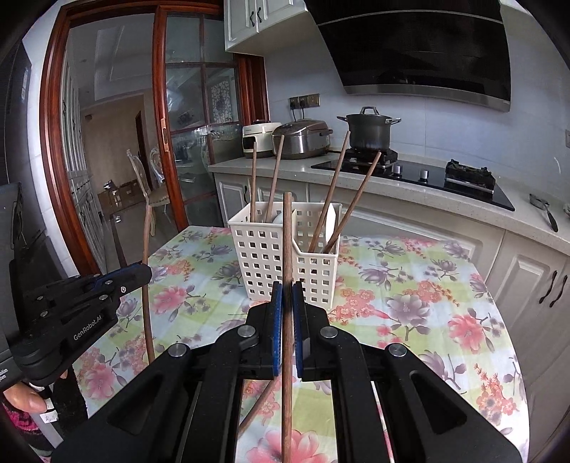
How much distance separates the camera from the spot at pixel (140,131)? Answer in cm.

roughly 409.3cm

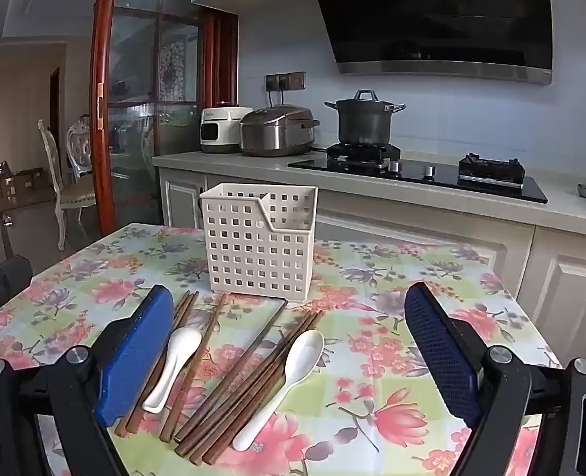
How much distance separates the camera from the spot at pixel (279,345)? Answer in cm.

roughly 35.6cm

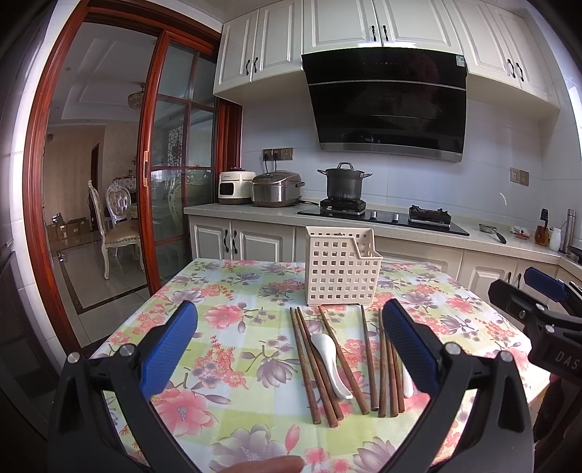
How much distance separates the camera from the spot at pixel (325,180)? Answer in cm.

roughly 148.0cm

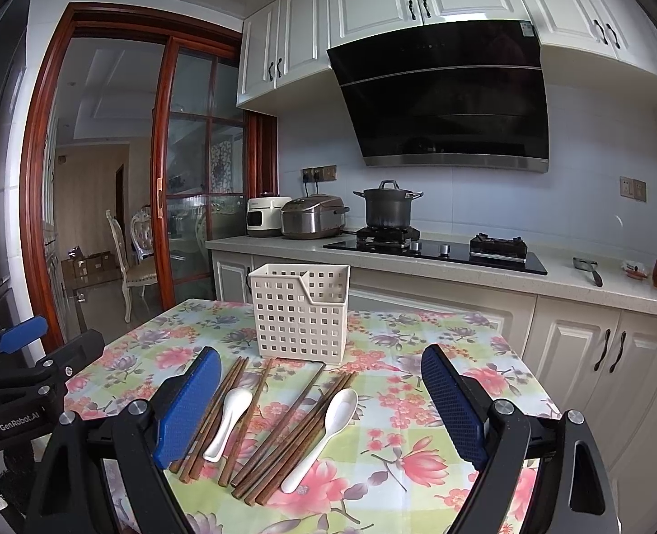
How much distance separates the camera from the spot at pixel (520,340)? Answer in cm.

roughly 64.2cm

